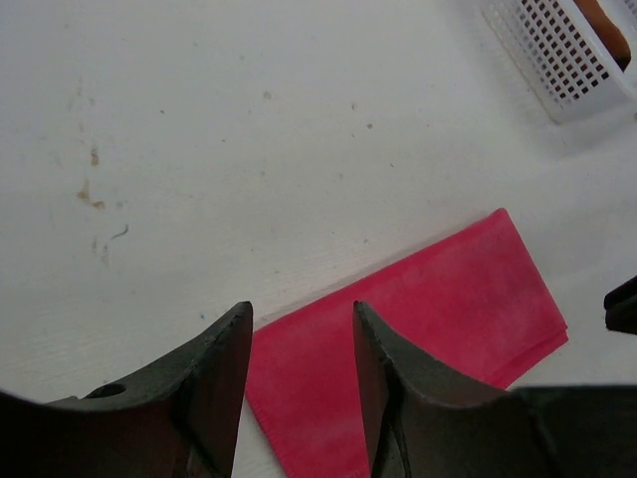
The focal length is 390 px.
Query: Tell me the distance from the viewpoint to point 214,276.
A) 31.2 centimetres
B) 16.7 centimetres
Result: A) 31.2 centimetres
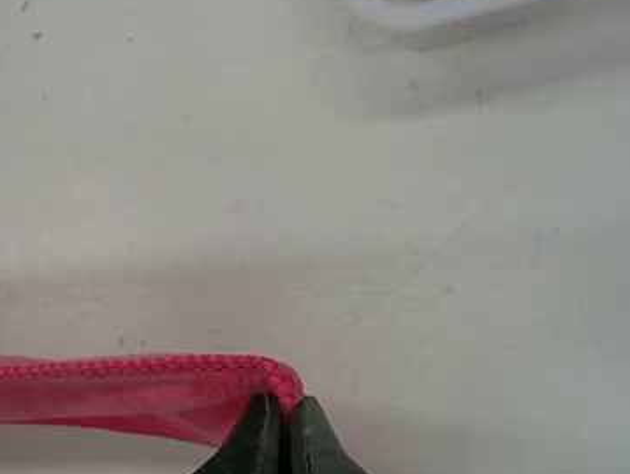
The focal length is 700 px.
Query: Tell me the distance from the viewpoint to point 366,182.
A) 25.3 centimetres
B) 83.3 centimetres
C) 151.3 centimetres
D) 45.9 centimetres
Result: D) 45.9 centimetres
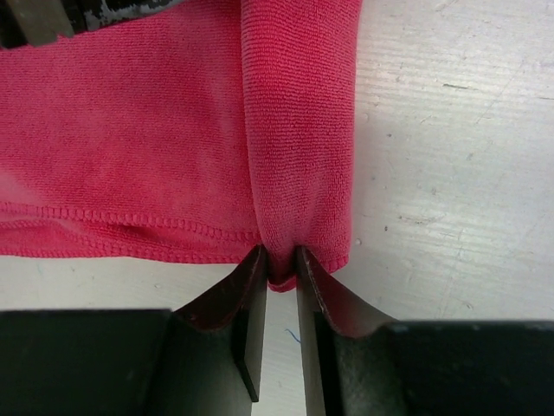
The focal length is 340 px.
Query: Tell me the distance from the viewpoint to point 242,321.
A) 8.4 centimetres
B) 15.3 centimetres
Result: A) 8.4 centimetres
